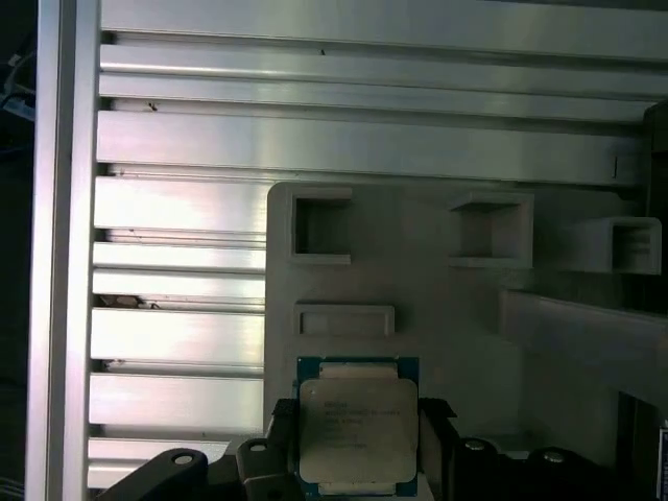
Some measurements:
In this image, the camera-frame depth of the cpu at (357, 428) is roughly 0.15 metres.
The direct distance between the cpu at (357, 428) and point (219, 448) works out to 0.14 metres.
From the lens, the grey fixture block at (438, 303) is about 0.25 metres away.
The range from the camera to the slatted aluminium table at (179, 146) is 0.25 metres.
